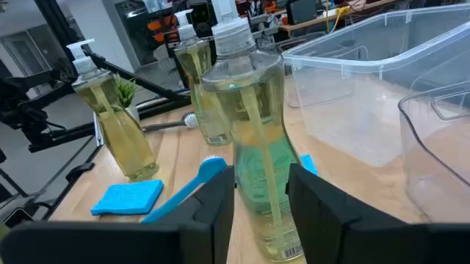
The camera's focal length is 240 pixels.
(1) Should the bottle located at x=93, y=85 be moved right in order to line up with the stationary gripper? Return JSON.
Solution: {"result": true}
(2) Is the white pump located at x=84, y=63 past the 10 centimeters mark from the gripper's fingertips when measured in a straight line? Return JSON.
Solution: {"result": true}
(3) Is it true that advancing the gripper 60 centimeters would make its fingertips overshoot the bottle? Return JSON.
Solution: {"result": true}
